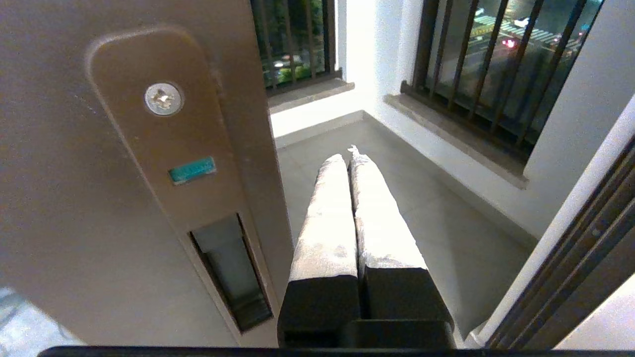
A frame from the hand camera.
**Depth check: is point (571,132) in front of point (404,123) from the camera's point of view?
a: Yes b: No**
a

**Please determine how far apart point (571,132) and point (532,223) are.
a: 0.44 m b: 0.78 m**
a

**How far is point (585,146) from me, looking through this camera?
a: 5.04 m b: 0.49 m c: 2.32 m d: 1.07 m**
d

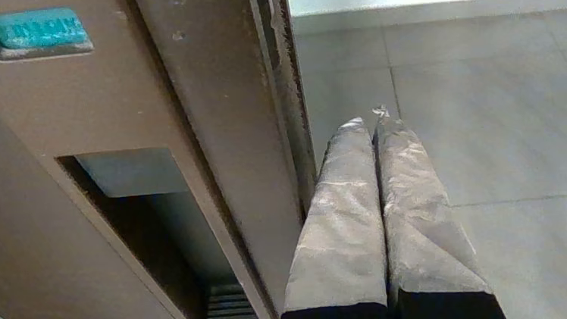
**Depth check: is point (531,276) in front of point (317,28) from the camera's point of view?
a: Yes b: No**
a

**Please determine how far apart point (309,35) and point (531,276) are.
a: 1.13 m b: 0.52 m**
a

**How far is point (520,292) from me, looking through this camera?
a: 0.12 m b: 1.16 m c: 0.54 m d: 0.25 m**
b

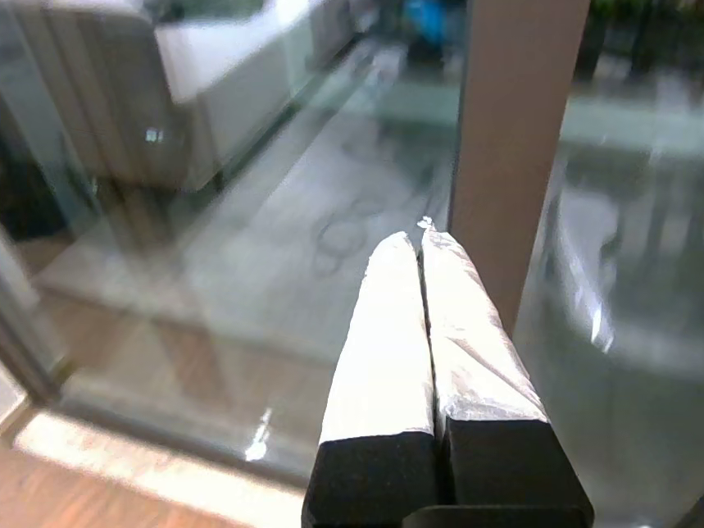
**Depth check: is point (252,453) in front of the stile located at (520,100) from the camera's point of view?
a: Yes b: No**
b

**Please determine how far apart point (498,152) and the stile located at (520,100) are.
a: 0.05 m b: 0.09 m**
a

**How far is point (488,188) from me, looking through this camera?
a: 0.44 m b: 0.29 m**
a

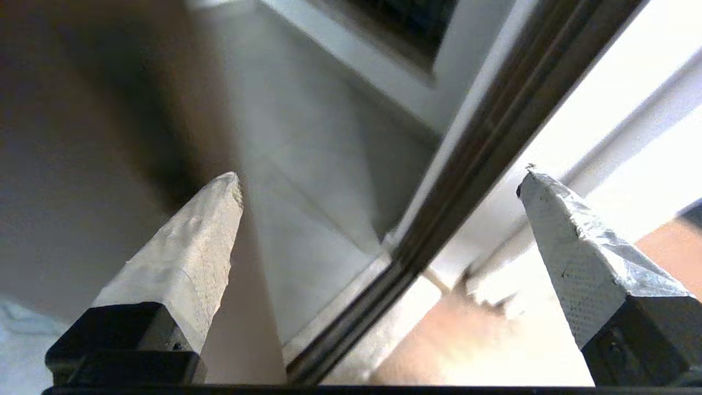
**Depth check: is point (405,93) in front of point (446,276) from the camera's point of view?
a: Yes b: No**
b

**Please determine how far apart point (446,276) and point (399,335) are.
a: 0.40 m b: 0.24 m**
b

**How far is point (378,218) from me, looking through this camera?
a: 1.38 m b: 0.64 m**
a

